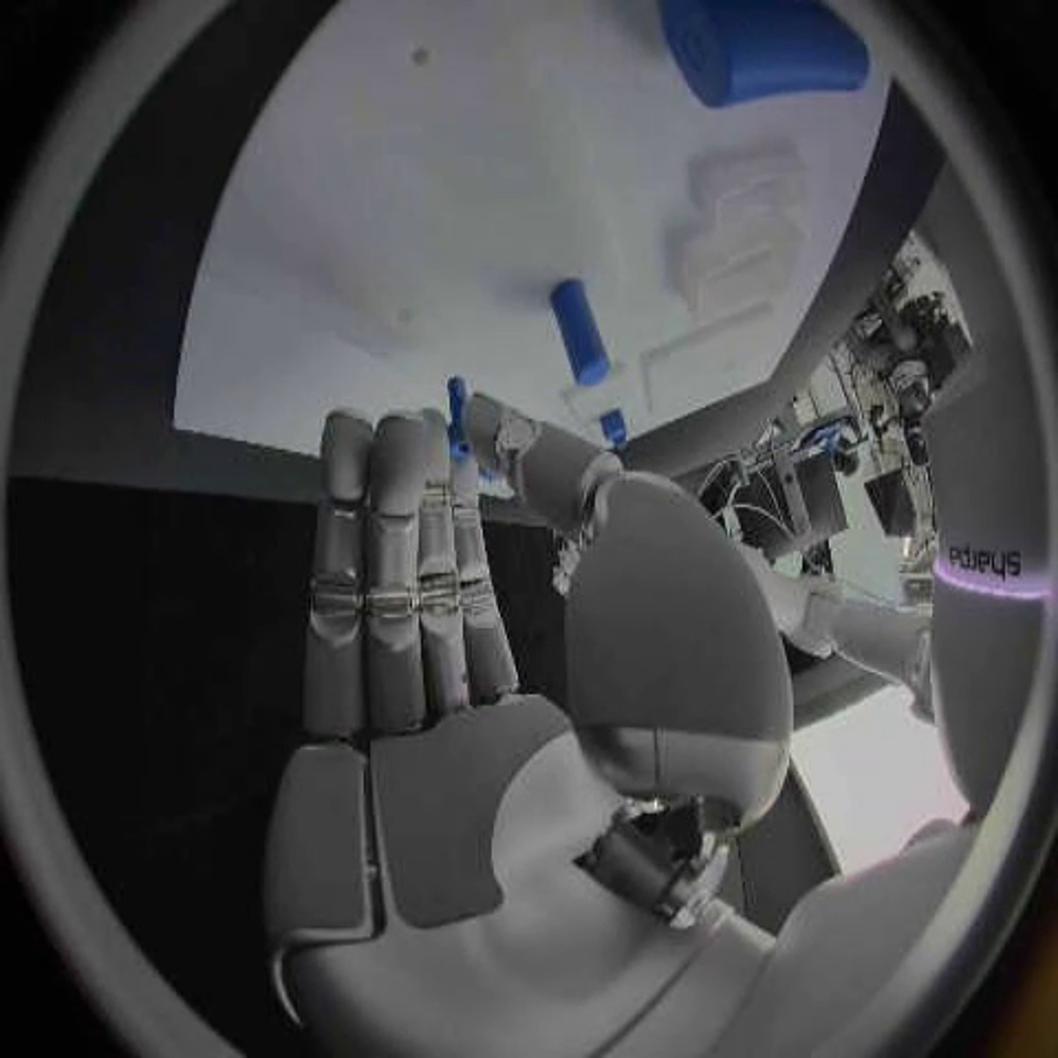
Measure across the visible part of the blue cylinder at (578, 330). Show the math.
True size ≈ 4.2 cm
Edges: (563, 284), (596, 382)
Size in pixels = √((596 − 563)² + (382 − 284)²) = 103 px
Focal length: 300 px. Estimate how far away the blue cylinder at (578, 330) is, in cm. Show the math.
Depth = focal length × true size / size in pixels = 300 × 4.2 / 103 = 12.2 cm
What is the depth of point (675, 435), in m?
0.405
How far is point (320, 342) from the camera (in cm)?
11.0
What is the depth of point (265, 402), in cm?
12.4
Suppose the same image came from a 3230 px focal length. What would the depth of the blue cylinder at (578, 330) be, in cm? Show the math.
Depth = focal length × true size / size in pixels = 3230 × 4.2 / 103 = 131.7 cm
